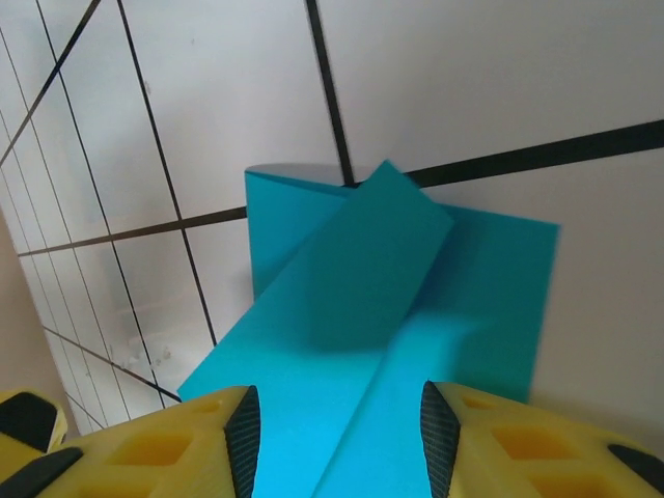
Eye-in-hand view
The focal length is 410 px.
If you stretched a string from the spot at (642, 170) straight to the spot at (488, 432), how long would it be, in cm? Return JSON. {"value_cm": 4.8}
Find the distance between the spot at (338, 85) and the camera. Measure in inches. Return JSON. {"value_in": 3.8}
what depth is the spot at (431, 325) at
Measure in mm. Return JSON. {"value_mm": 97}
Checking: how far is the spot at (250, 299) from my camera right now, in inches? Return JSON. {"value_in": 6.0}
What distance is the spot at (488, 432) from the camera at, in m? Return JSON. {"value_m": 0.067}
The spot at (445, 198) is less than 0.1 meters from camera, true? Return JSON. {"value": true}
